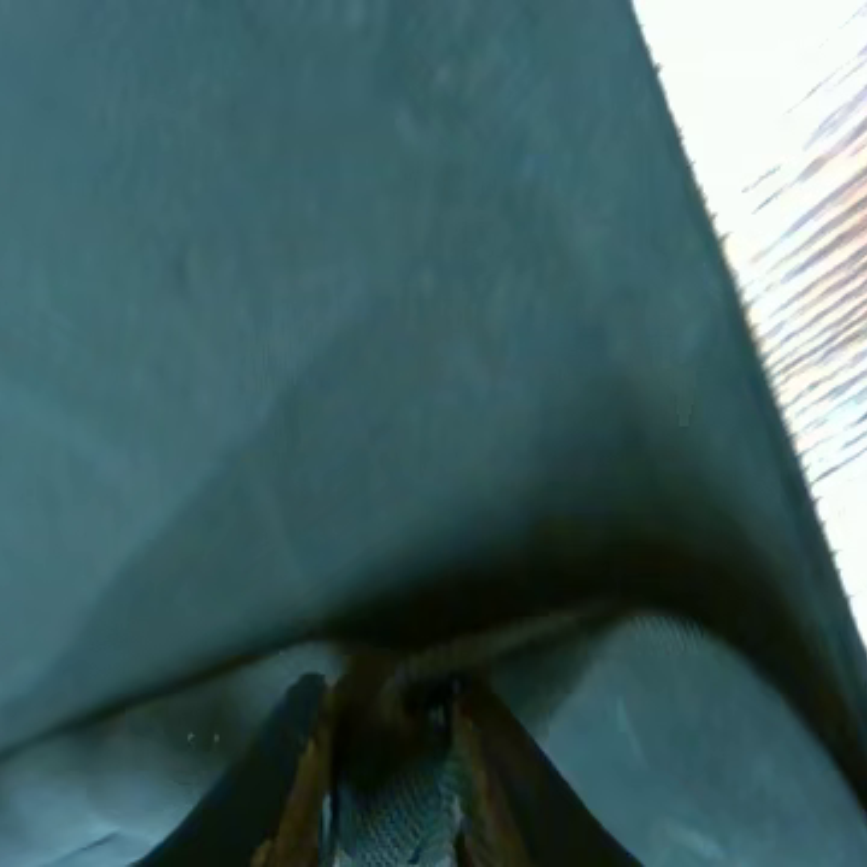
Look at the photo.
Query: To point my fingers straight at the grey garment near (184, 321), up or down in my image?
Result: up
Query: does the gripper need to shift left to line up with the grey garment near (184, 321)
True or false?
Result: true
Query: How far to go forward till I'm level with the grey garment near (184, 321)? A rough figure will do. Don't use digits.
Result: ten centimetres
